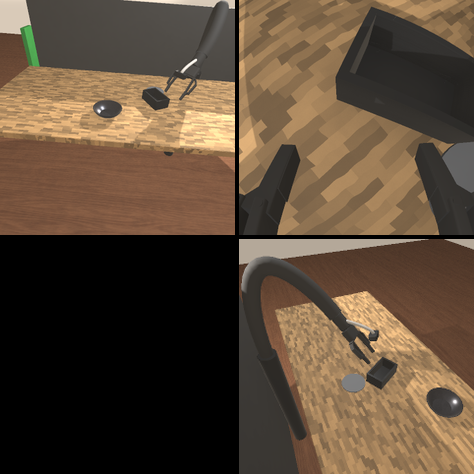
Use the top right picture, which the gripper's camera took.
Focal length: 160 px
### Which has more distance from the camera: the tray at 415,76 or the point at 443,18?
point at 443,18

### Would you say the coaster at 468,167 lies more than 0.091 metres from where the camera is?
Yes

